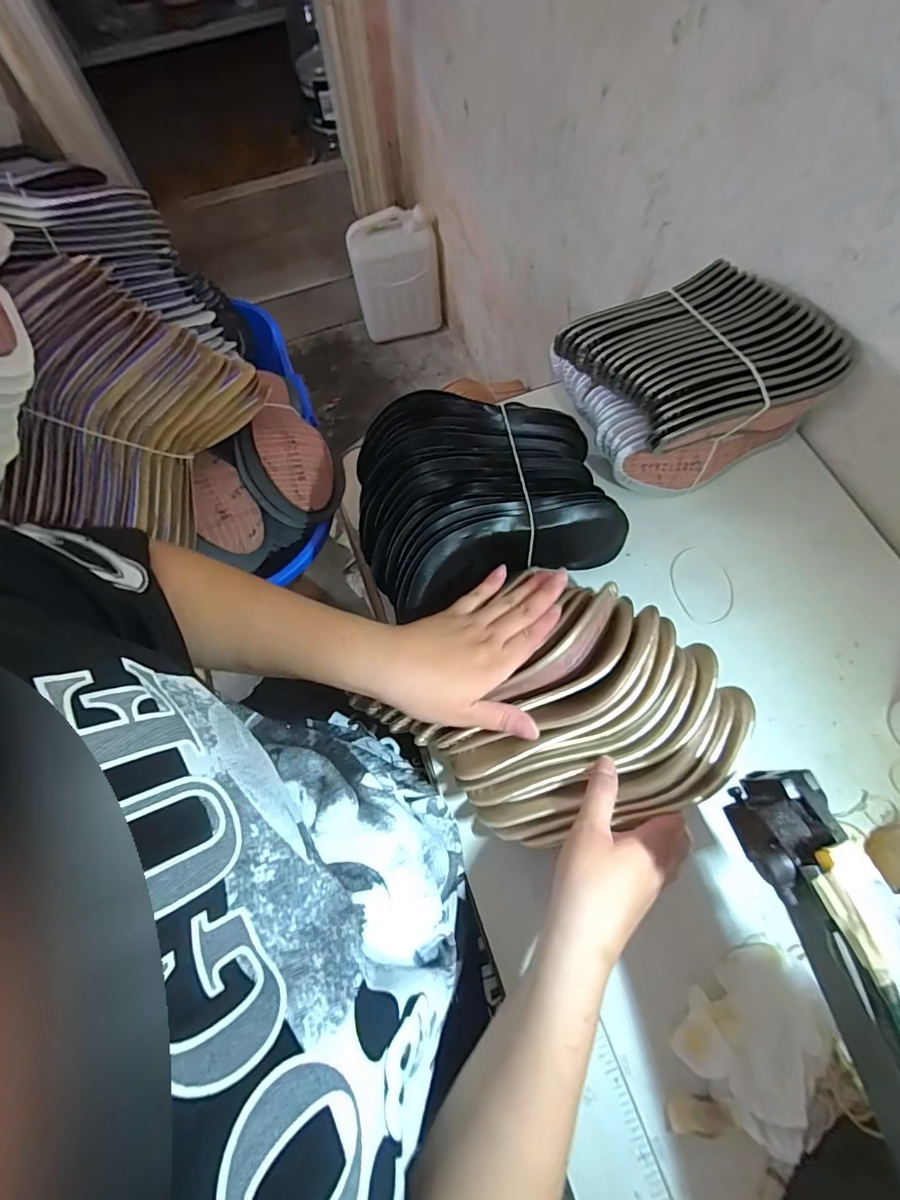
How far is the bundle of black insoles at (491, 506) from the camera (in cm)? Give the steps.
Edge pixels: (358, 520), (628, 521)
True size: about 27.7 cm
Size in the image = sqrt((628 - 358)^2 + (521 - 520)^2) = 270 px
Focal length: about 480 px
Distance = focal length * true size / size in the image = 480 * 27.7 / 270 = 49.2 cm
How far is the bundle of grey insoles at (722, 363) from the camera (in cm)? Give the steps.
Edge pixels: (601, 454), (834, 320)
True size: about 28.4 cm
Size in the image = sqrt((834 - 601)^2 + (454 - 320)^2) = 269 px
Distance = focal length * true size / size in the image = 480 * 28.4 / 269 = 50.7 cm
